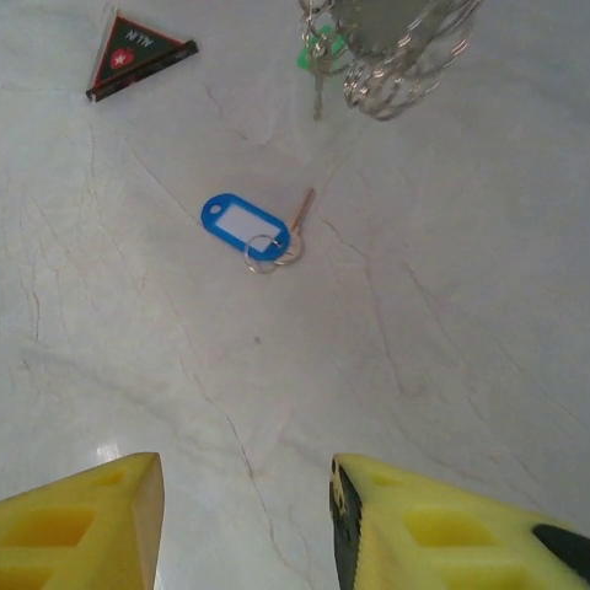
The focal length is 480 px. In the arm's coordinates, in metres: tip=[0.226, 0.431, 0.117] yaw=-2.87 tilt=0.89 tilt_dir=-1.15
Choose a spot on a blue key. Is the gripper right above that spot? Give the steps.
Blue key: pixel (245, 226)
Spot straight below the gripper: (294, 495)
Offset right in the image: about -0.017 m
Offset up in the image: about 0.118 m
Image right, in the arm's axes = (cos(yaw), sin(yaw)) = (cos(-2.87), sin(-2.87)) = (-0.963, -0.268)
Image up, in the arm's axes = (-sin(yaw), cos(yaw)) = (0.268, -0.963)
Move = offset right * image right + offset up * image up = -0.017 * (-0.963, -0.268) + 0.118 * (0.268, -0.963) = (0.048, -0.109) m
Goal = tip + move = (0.226, 0.431) + (0.048, -0.109) = (0.274, 0.322) m
Distance to move = sqrt(0.048^2 + (-0.109)^2) = 0.119 m
Lined up (within 0.02 m)? 0.119 >= 0.02, so no
